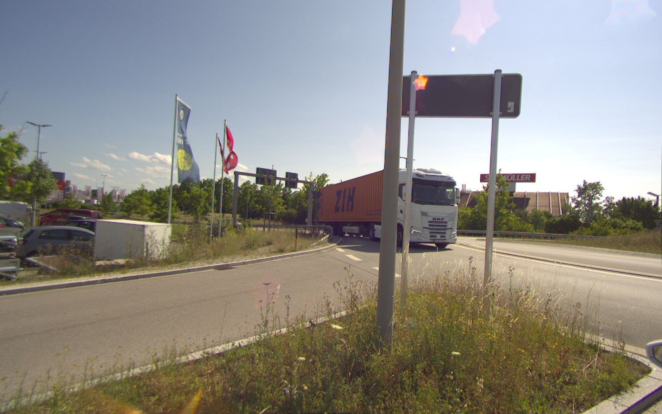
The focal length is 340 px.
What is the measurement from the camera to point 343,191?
2497 cm

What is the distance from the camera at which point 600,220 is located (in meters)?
45.7

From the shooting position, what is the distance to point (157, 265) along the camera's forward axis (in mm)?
8774

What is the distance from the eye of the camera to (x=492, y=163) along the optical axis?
13.1ft

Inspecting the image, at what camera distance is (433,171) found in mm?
16676

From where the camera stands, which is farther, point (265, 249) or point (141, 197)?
point (141, 197)

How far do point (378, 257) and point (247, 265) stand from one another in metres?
4.35

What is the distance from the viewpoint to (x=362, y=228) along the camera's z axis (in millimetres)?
22911

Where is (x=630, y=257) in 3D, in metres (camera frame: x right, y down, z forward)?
(11.64, 1.81, 13.31)

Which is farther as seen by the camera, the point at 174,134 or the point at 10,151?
the point at 174,134

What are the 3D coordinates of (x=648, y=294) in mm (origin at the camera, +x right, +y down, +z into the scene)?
(6183, 1607, 6660)

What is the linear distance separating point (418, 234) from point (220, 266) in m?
10.0

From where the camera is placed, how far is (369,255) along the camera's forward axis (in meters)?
11.7

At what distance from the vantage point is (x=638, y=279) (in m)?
8.18

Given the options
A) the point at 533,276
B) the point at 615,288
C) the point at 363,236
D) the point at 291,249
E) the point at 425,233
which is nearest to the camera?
the point at 615,288

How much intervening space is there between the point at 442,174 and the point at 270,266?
35.7 feet

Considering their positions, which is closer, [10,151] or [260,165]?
[10,151]

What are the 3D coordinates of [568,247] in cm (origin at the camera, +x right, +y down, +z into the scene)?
(1255, 193, 1811)

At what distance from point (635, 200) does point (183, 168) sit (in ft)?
282

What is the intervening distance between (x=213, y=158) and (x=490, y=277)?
2125 cm

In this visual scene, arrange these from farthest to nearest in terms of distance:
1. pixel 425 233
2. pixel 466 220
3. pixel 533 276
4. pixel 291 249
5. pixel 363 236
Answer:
1. pixel 466 220
2. pixel 363 236
3. pixel 425 233
4. pixel 291 249
5. pixel 533 276

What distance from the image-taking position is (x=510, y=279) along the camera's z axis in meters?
7.72

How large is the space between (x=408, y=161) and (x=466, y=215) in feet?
164
